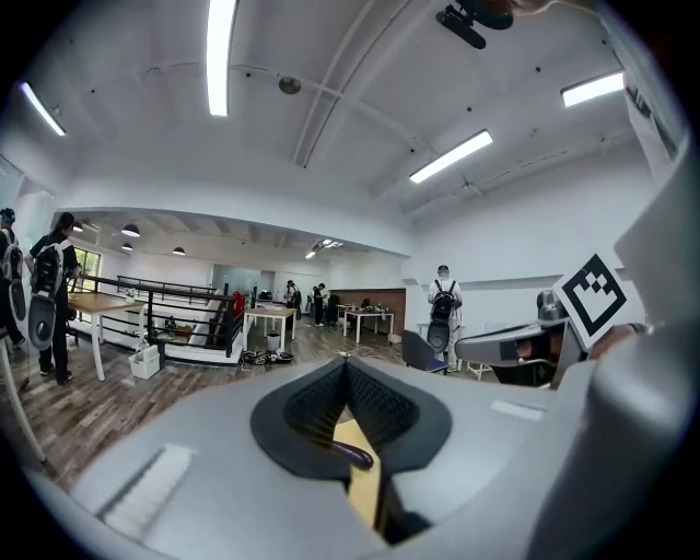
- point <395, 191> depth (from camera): 3282 mm
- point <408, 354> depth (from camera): 1728 mm
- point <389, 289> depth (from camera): 4902 mm
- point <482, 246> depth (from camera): 2537 mm
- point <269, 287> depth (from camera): 5598 mm
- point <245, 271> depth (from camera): 5167 mm
